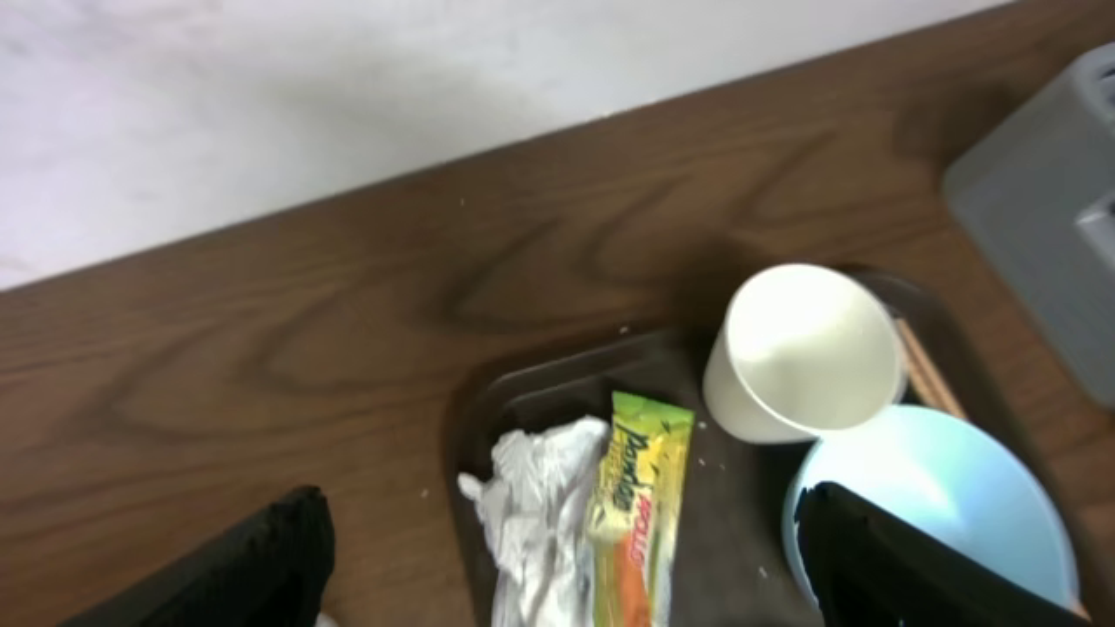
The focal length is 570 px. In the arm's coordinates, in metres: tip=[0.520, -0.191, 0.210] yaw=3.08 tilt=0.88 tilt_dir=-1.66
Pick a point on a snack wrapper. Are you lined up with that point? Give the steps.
Snack wrapper: pixel (633, 512)
Spot straight below the gripper: (543, 549)
Offset right in the picture ≈ 0.044 m
Offset up in the picture ≈ 0.017 m
Picture right, in the arm's axes = (cos(yaw), sin(yaw)) = (cos(3.08), sin(3.08)) = (-0.998, 0.062)
Picture up, in the arm's axes = (-sin(yaw), cos(yaw)) = (-0.062, -0.998)
Move = offset right × picture right + offset up × picture up = 0.044 × (-0.998, 0.062) + 0.017 × (-0.062, -0.998) = (-0.045, -0.014) m
Goal = tip + move = (0.520, -0.191) + (-0.045, -0.014) = (0.475, -0.205) m
Distance to move = √((-0.045)² + (-0.014)²) = 0.047 m
Lined up (within 0.02 m)? 0.047 ≥ 0.02, so no
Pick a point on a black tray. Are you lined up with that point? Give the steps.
Black tray: pixel (734, 582)
Spot straight below the gripper: (543, 549)
Offset right in the picture ≈ 0.097 m
Offset up in the picture ≈ -0.014 m
Picture right, in the arm's axes = (cos(yaw), sin(yaw)) = (cos(3.08), sin(3.08)) = (-0.998, 0.062)
Picture up, in the arm's axes = (-sin(yaw), cos(yaw)) = (-0.062, -0.998)
Move = offset right × picture right + offset up × picture up = 0.097 × (-0.998, 0.062) + (-0.014) × (-0.062, -0.998) = (-0.096, 0.020) m
Goal = tip + move = (0.520, -0.191) + (-0.096, 0.020) = (0.424, -0.171) m
Distance to move = √((-0.096)² + 0.020²) = 0.098 m
Lined up (within 0.02 m)? 0.098 ≥ 0.02, so no
